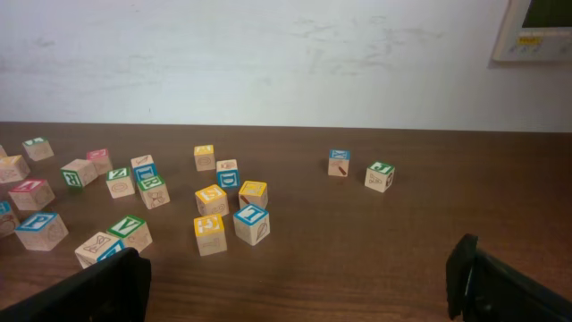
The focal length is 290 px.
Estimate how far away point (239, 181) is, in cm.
42.7
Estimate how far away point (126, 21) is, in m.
0.549
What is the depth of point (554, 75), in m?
0.531
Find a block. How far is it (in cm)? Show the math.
Pixel: (42, 231)
Endpoints: (31, 215), (53, 248)
Span in pixels = sqrt((53 - 31)^2 + (248 - 215)^2) = 40 px
Real span ≈ 4.5 cm
Depth = focal length * real span / span in pixels = 290 * 4.5 / 40 = 32.6 cm
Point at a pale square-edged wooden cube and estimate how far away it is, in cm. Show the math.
Pixel: (209, 227)
Endpoints: (206, 215), (213, 253)
Span in pixels = sqrt((213 - 206)^2 + (253 - 215)^2) = 39 px
Real span ≈ 4.2 cm
Depth = focal length * real span / span in pixels = 290 * 4.2 / 39 = 31.2 cm
